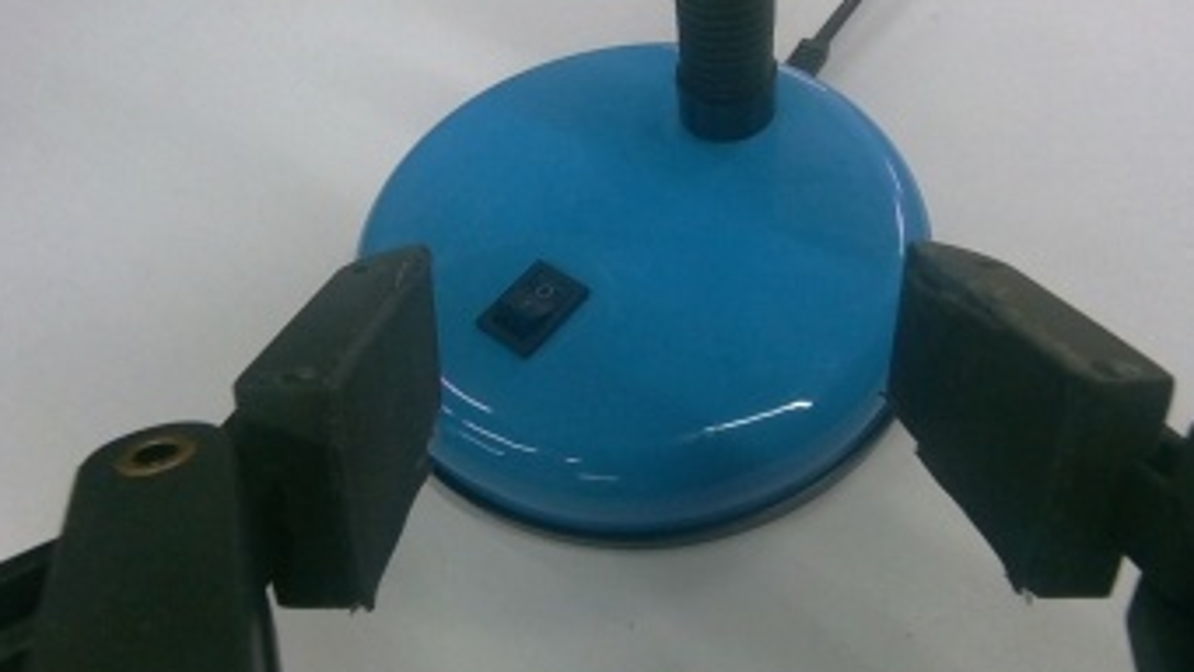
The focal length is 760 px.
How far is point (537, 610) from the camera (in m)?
0.154
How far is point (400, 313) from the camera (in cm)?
8.8
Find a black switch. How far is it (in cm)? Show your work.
Position in the image: (544, 295)
Endpoints: (503, 338), (564, 277)
Size in pixels = √((564 − 503)² + (338 − 277)²) = 86 px
True size ≈ 1.9 cm
Depth = focal length × true size / size in pixels = 760 × 1.9 / 86 = 16.8 cm
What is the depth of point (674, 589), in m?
0.153
